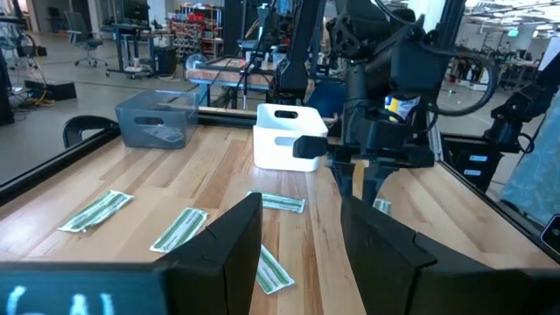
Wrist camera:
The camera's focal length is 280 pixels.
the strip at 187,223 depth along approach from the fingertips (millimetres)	225
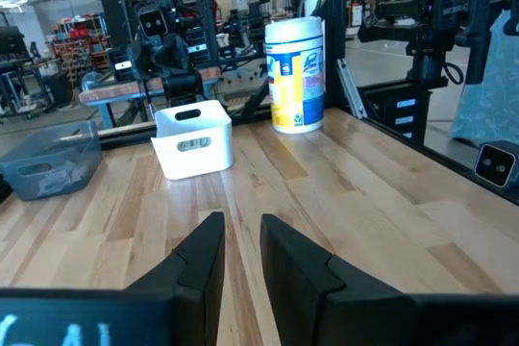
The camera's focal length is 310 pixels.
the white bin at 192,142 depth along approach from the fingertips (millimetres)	406
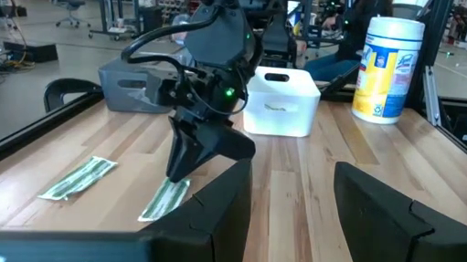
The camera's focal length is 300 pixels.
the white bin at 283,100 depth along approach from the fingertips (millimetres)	400
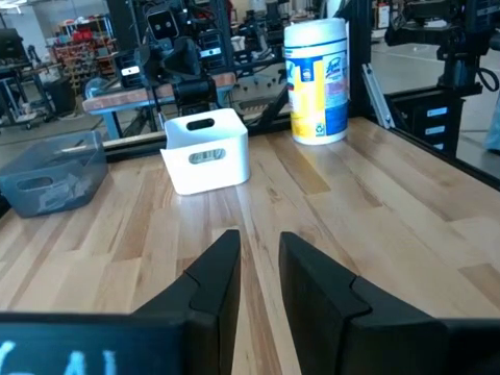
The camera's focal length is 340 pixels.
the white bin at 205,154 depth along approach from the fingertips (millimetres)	406
